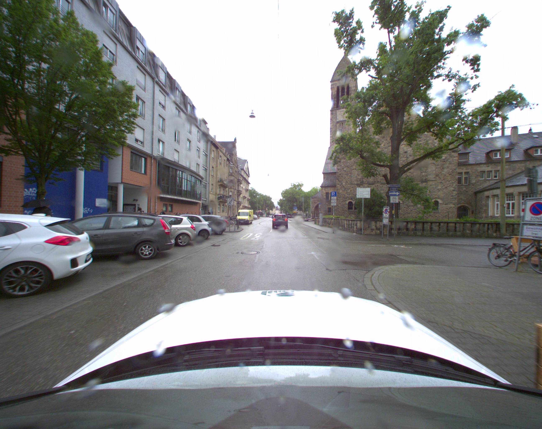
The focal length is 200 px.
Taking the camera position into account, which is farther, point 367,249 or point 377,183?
point 377,183

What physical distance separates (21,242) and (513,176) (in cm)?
4021

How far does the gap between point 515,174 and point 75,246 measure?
43.2m

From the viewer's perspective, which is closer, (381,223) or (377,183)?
(381,223)

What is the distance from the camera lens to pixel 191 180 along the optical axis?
2958cm

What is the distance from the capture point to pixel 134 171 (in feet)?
64.3

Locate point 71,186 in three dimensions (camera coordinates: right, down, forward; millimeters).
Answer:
(-14321, -1823, 14293)

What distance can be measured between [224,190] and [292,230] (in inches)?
1341

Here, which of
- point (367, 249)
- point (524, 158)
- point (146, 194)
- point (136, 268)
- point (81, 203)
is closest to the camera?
point (136, 268)

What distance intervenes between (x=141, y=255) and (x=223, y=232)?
8913mm

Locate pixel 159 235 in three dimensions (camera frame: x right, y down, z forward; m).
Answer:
(-4.01, 0.76, 7.03)

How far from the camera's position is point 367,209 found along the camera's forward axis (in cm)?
3012

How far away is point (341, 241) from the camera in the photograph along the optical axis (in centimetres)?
1175

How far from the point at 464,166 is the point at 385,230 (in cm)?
2492

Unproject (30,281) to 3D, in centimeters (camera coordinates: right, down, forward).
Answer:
(-453, 124, 376)

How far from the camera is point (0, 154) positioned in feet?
27.8

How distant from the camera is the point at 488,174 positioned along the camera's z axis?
3209 centimetres

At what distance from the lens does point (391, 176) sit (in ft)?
62.7

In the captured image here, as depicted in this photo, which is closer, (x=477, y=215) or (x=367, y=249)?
(x=367, y=249)

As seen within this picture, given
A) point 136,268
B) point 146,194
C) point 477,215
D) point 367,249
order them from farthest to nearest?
point 146,194 > point 477,215 > point 367,249 > point 136,268

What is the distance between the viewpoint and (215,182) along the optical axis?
43835mm

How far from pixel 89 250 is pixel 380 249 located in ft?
33.4

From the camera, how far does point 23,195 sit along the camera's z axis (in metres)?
11.0
